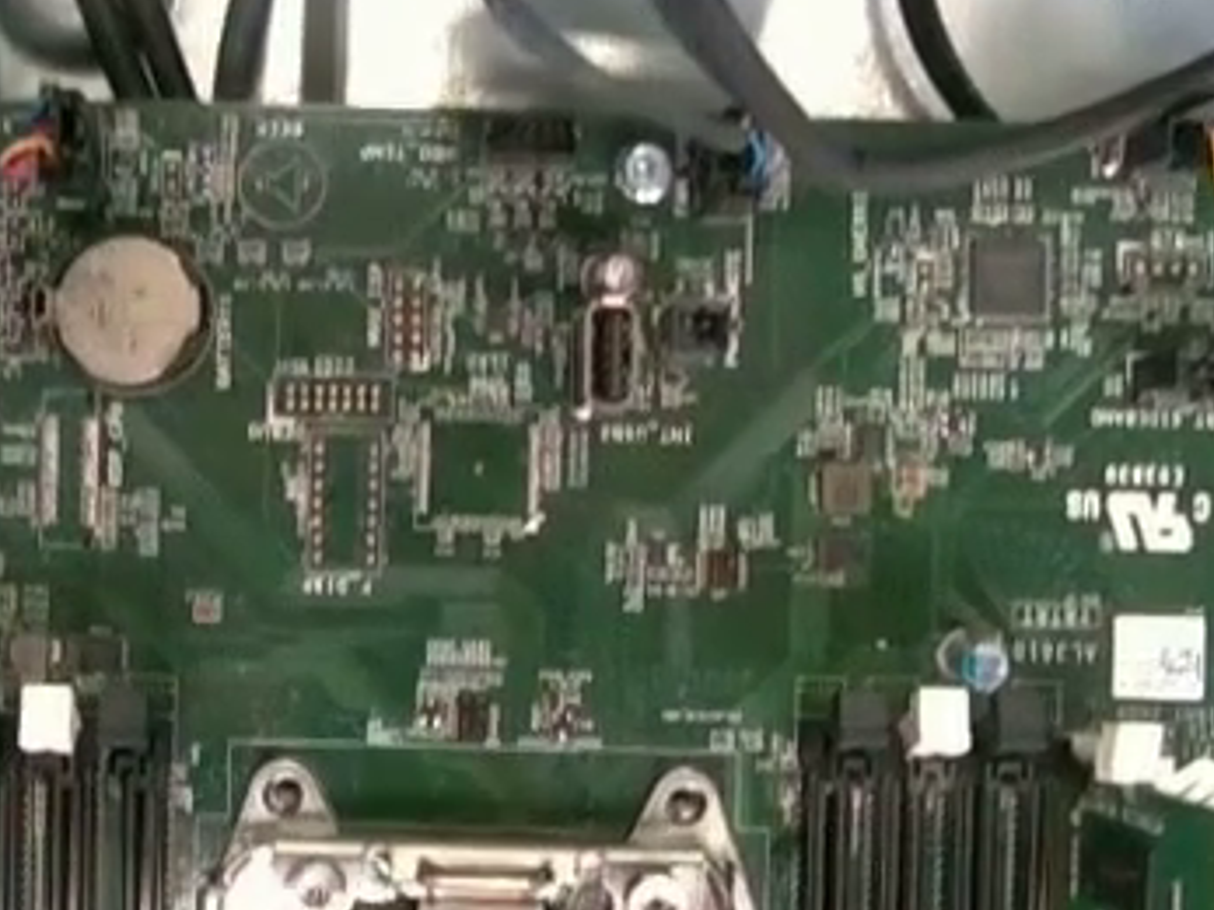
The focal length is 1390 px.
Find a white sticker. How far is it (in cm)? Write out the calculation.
Pixel: (1159, 652)
Edge pixels: (1114, 658), (1205, 658)
Span in the image = 1205 - 1114 = 91 px
True span ≈ 1.3 cm
Depth = focal length · true span / span in the image = 1390 · 1.3 / 91 = 19.9 cm
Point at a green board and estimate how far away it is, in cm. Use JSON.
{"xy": [767, 439], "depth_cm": 19.4}
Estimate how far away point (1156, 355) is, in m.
0.19
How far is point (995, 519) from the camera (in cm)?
19.4
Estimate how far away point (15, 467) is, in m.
0.20
